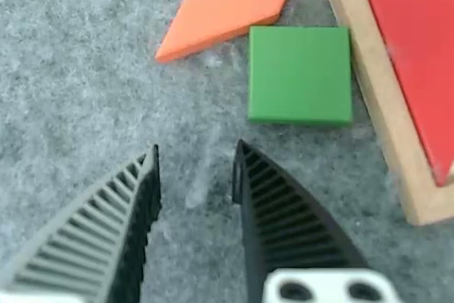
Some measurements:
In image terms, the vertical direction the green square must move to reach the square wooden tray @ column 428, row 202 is down.
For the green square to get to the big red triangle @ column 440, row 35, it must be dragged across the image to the right.
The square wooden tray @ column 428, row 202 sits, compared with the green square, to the right in the photo.
